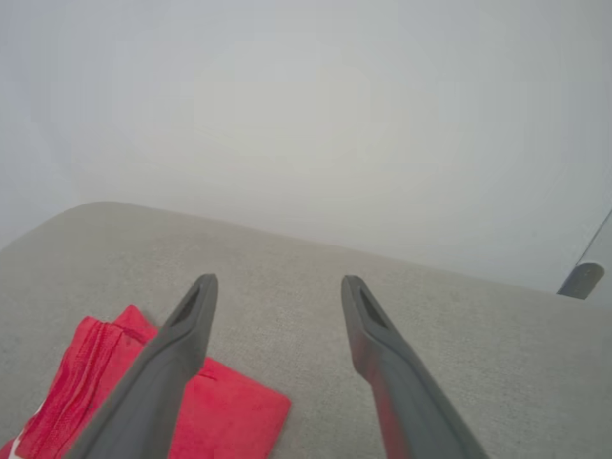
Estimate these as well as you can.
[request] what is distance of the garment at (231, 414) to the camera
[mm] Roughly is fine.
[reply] 249
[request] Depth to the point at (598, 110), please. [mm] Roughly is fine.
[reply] 438
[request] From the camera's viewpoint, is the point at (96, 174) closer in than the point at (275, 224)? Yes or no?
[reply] No.
